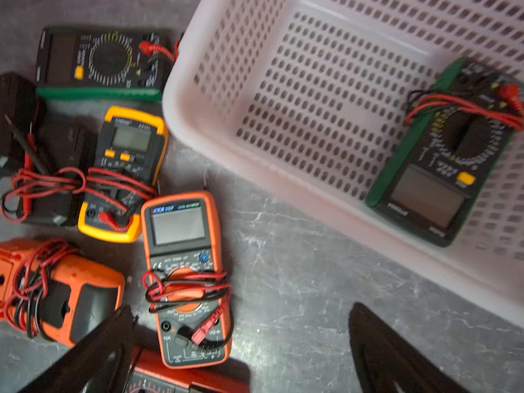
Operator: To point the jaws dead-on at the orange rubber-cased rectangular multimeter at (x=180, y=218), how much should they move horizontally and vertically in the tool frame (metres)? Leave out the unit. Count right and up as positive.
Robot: -0.064, -0.042
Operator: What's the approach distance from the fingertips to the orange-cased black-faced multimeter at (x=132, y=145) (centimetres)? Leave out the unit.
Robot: 18.8
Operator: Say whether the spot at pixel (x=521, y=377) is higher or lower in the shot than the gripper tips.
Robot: Lower.
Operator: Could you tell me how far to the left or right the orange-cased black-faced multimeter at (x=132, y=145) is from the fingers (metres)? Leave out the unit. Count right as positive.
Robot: -0.125
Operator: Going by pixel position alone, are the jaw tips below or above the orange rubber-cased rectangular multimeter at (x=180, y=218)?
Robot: Below.
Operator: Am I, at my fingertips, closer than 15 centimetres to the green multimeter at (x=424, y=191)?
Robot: No.
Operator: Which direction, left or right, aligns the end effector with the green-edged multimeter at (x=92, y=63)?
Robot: left
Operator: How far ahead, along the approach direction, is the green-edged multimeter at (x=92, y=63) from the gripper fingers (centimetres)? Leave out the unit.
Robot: 24.8
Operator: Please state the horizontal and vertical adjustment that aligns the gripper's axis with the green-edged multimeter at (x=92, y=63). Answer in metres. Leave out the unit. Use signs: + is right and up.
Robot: -0.184, 0.100
